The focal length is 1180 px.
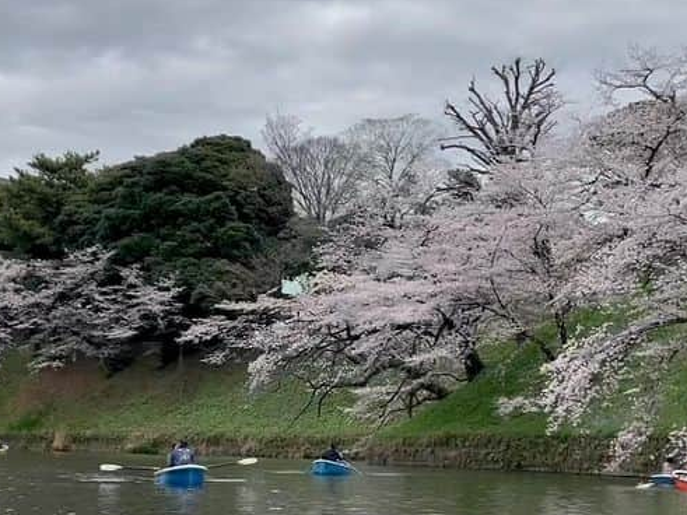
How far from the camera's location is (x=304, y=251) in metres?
54.0

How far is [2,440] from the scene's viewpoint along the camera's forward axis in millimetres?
56443

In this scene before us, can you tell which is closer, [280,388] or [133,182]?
[280,388]

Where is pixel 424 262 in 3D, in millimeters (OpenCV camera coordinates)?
(2629, 160, 37933)

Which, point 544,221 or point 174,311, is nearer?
point 544,221

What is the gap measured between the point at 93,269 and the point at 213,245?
595cm

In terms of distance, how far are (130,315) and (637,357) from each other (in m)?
28.3

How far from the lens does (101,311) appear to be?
57046 millimetres

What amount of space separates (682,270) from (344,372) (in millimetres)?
19649

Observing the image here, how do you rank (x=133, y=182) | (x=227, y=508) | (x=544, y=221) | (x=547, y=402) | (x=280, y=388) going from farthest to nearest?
(x=133, y=182) → (x=280, y=388) → (x=544, y=221) → (x=547, y=402) → (x=227, y=508)

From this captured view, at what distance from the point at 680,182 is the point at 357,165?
38.2 metres

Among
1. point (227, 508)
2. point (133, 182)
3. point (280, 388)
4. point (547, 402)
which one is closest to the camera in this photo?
point (227, 508)

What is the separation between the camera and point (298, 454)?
43.9m

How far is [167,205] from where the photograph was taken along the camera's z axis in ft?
189

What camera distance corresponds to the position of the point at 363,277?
4044 centimetres

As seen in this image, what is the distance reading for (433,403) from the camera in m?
41.1

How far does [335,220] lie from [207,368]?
9241 mm

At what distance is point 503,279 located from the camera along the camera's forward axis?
36.5 metres

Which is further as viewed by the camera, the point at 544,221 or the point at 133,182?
the point at 133,182

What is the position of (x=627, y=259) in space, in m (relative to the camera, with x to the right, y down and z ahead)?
(6.57, 0.04, 26.83)

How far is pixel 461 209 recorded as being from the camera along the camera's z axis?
3916 cm

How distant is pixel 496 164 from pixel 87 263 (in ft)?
82.4

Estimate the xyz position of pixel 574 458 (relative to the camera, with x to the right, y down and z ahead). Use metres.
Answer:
(6.67, 5.80, 33.43)
